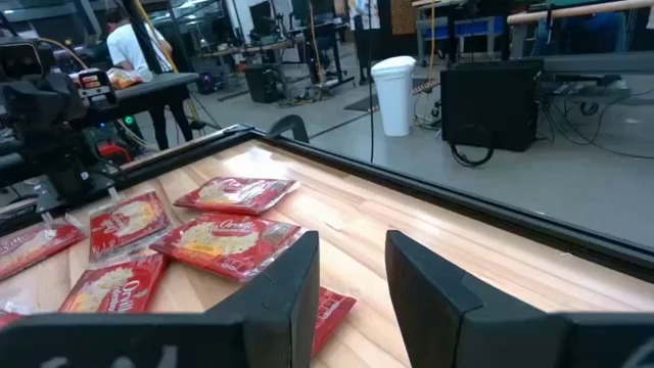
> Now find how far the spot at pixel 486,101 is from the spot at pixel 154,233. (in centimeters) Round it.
Estimated: 233 centimeters.
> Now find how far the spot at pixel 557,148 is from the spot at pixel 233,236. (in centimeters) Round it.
Estimated: 248 centimeters.
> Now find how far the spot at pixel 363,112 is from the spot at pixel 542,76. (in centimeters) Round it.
Estimated: 174 centimeters.
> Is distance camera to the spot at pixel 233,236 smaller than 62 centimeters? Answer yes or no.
yes
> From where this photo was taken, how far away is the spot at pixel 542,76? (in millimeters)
That's 2263 millimeters.
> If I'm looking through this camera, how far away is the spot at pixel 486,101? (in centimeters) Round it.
Roughly 225 centimeters.
